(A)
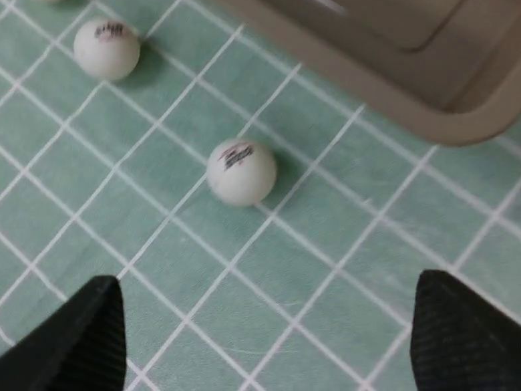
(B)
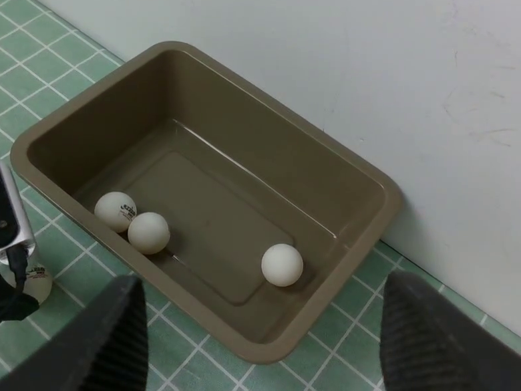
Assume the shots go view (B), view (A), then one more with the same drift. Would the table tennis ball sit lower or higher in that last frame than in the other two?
higher
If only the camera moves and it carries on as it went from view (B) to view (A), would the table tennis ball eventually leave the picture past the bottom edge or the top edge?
the top edge
